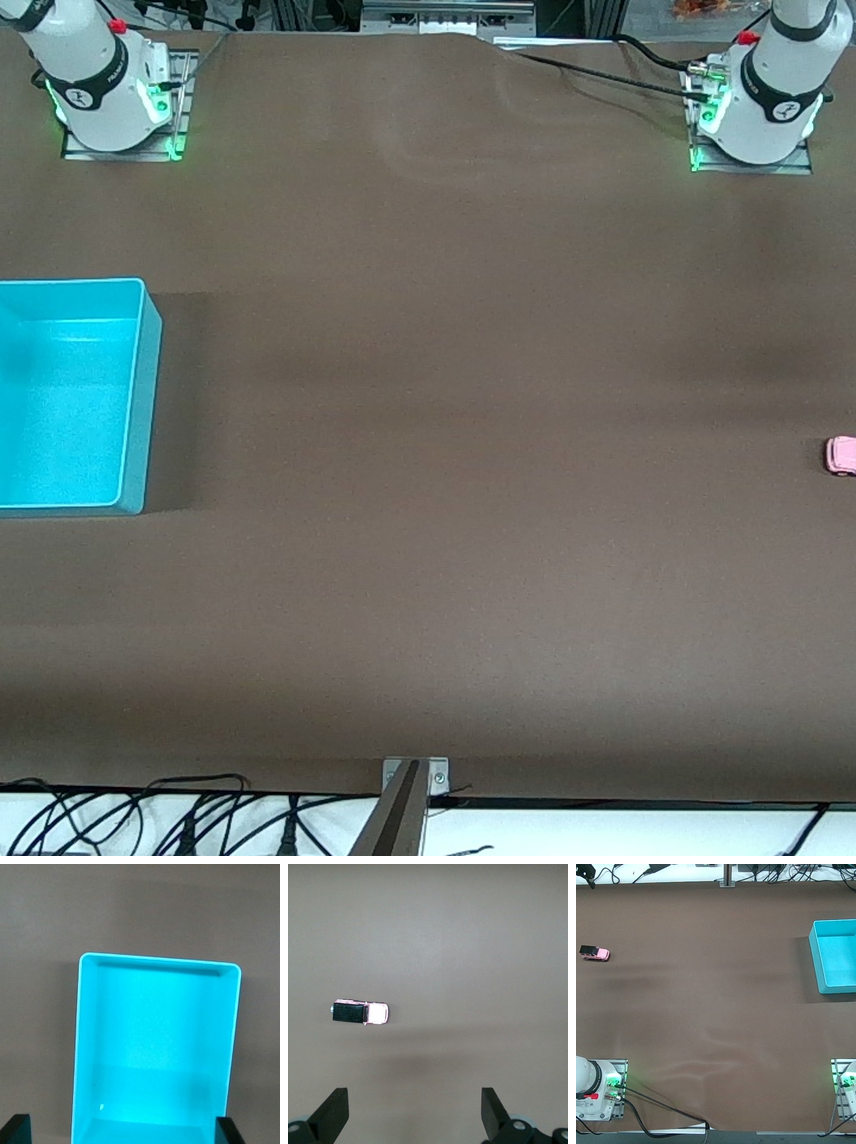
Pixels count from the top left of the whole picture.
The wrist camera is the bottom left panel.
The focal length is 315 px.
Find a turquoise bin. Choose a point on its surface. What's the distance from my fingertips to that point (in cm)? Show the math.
Where the fingertips would meet: pixel (125, 1123), depth ~ 16.4 cm
Turquoise bin: pixel (154, 1057), depth ~ 58.7 cm
Ahead = object depth - fingertip depth = 58.7 - 16.4 = 42.3 cm
Right of the fingertips ~ 2.6 cm
Down from the fingertips ~ 3.1 cm
Straight-line distance = sqrt(ahead**2 + right**2 + down**2) = sqrt(42.3**2 + 2.6**2 + 3.1**2) = 42.5 cm
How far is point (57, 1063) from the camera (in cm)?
59.4
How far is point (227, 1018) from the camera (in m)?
0.500
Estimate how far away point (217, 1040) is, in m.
0.551
